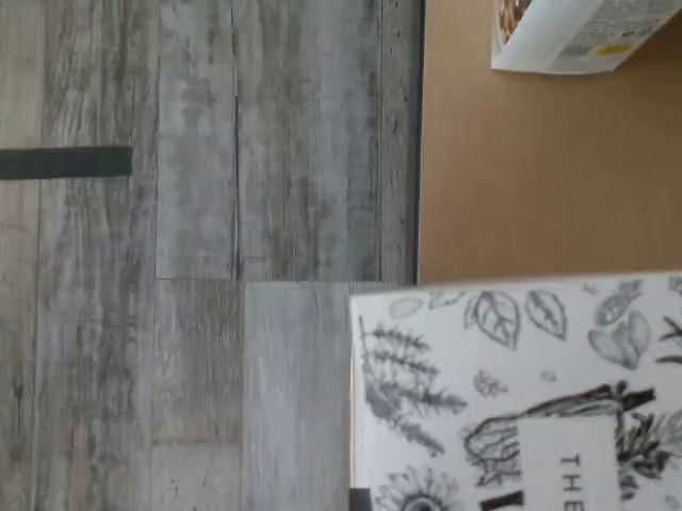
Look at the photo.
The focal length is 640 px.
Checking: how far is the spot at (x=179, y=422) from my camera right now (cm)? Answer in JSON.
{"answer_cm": 38.1}
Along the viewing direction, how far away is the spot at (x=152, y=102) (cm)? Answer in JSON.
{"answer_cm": 38.9}
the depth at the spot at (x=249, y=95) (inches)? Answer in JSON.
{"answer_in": 15.3}
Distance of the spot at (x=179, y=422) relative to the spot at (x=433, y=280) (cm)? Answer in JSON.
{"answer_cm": 18.0}
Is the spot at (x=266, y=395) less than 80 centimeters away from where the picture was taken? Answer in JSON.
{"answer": true}
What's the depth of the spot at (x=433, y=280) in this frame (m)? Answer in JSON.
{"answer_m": 0.306}
